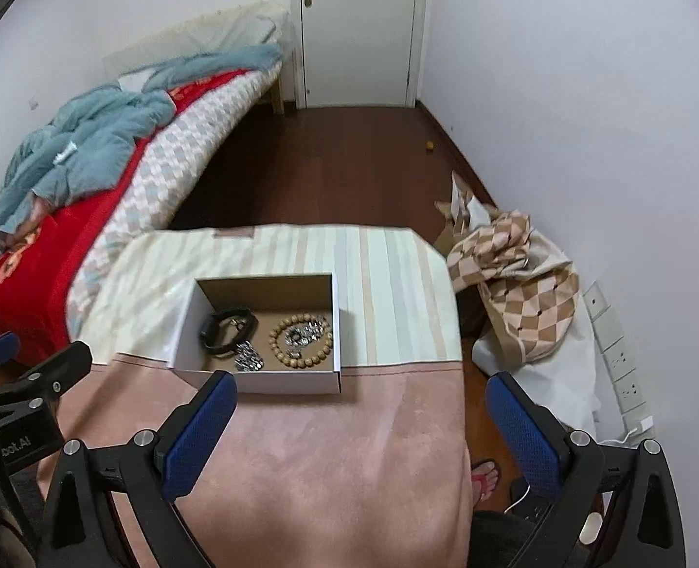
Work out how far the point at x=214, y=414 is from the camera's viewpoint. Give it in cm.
9.0cm
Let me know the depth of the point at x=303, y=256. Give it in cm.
44.6cm
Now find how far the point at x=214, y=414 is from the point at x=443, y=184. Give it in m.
1.469m
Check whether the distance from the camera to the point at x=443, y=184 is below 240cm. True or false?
true
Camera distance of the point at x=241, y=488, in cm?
24.8cm
